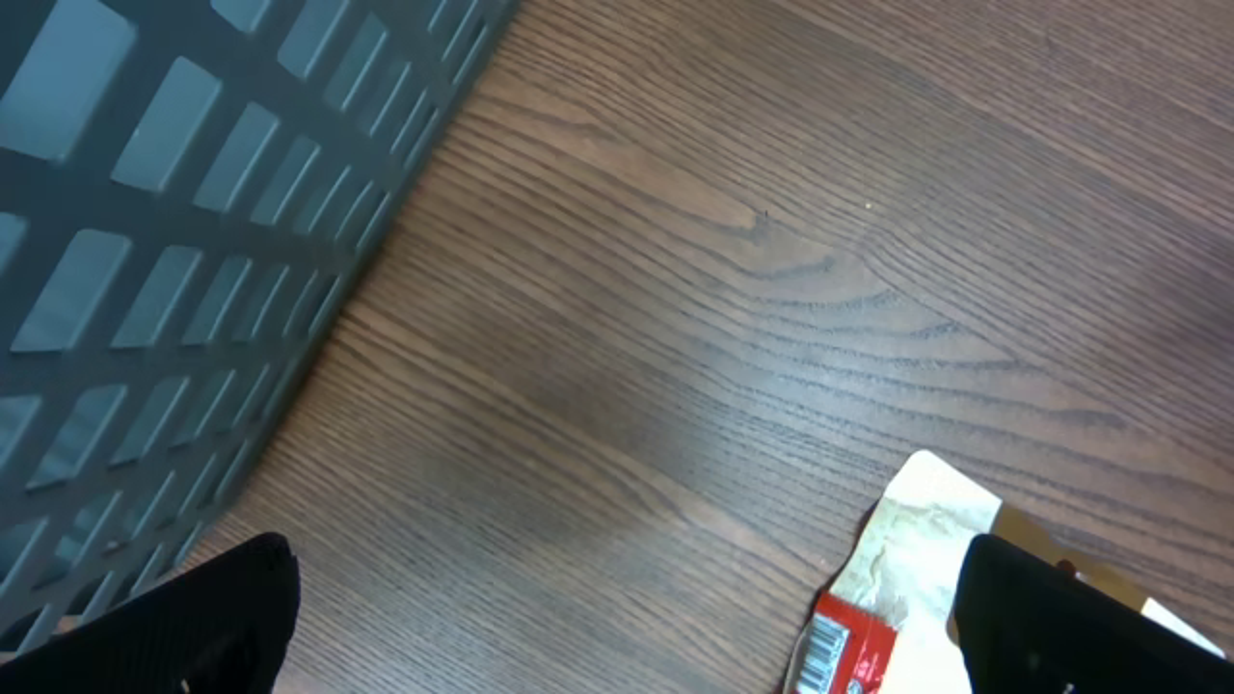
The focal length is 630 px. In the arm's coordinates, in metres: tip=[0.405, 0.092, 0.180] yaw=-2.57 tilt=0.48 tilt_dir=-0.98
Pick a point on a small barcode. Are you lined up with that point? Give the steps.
Small barcode: at (830, 635)
Spot straight below the gripper: (619, 435)
Offset right in the image ~ 0.090 m
Offset up in the image ~ -0.083 m
Image right, in the arm's axes = (cos(yaw), sin(yaw)) = (cos(-2.57), sin(-2.57)) = (-0.841, -0.541)
Image up, in the arm's axes = (-sin(yaw), cos(yaw)) = (0.541, -0.841)
Move = offset right * image right + offset up * image up = 0.090 * (-0.841, -0.541) + (-0.083) * (0.541, -0.841) = (-0.121, 0.021) m
Target = tip + move = (0.405, 0.092) + (-0.121, 0.021) = (0.284, 0.113) m
Length of the move = sqrt((-0.121)**2 + 0.021**2) = 0.123 m
Lined up (within 0.02 m)? 0.123 >= 0.02, so no
